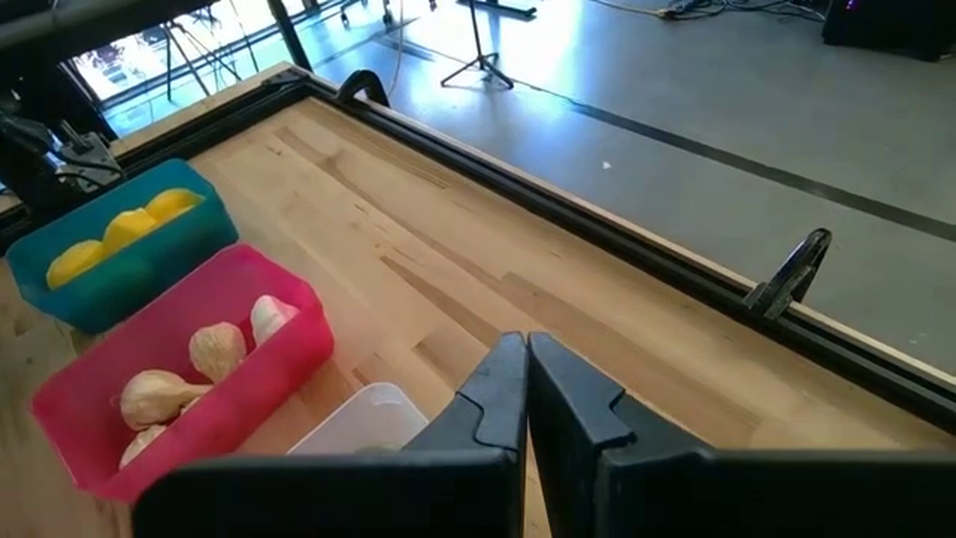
How far is the pink-red basket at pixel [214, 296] displaced sideways from the gripper fingers? Left: 25.4 cm.
Sideways and up-down adjustment to point the claw at the translucent white plastic bin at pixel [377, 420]? Left: 8.1 cm; down: 14.1 cm.
What's the camera depth reading for the translucent white plastic bin? 30.6 cm.
How far should I advance the hand so its fingertips are level with the pink-red basket? 29.6 cm.
